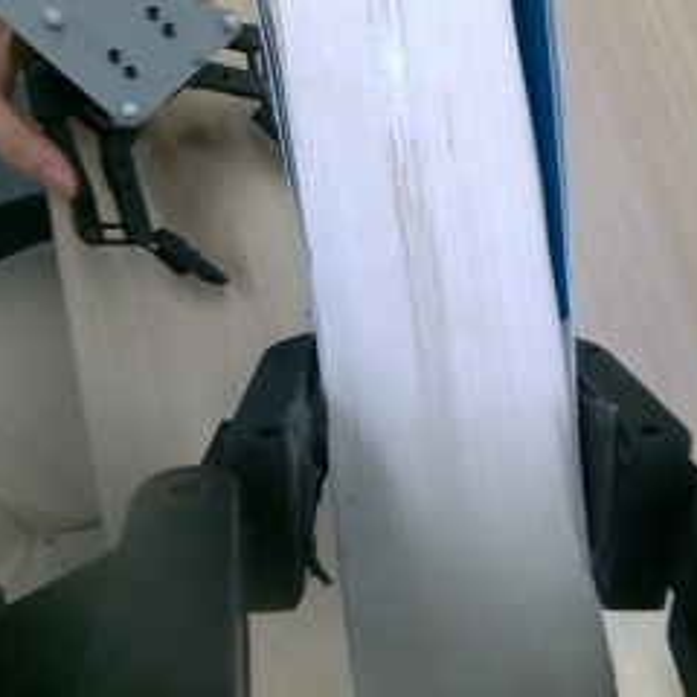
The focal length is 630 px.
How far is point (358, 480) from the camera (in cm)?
8.8
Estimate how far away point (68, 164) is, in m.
0.279
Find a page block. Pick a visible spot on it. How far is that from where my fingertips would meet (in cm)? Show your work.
Where the fingertips would meet: pixel (423, 396), depth ~ 11.2 cm
Page block: pixel (434, 378), depth ~ 8.8 cm
Ahead = object depth - fingertip depth = 8.8 - 11.2 = -2.4 cm
Right of the fingertips ~ 0.0 cm
Down from the fingertips ~ -0.4 cm
Straight-line distance = sqrt(ahead**2 + right**2 + down**2) = sqrt((-2.4)**2 + 0.0**2 + (-0.4)**2) = 2.4 cm
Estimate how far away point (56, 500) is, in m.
0.415
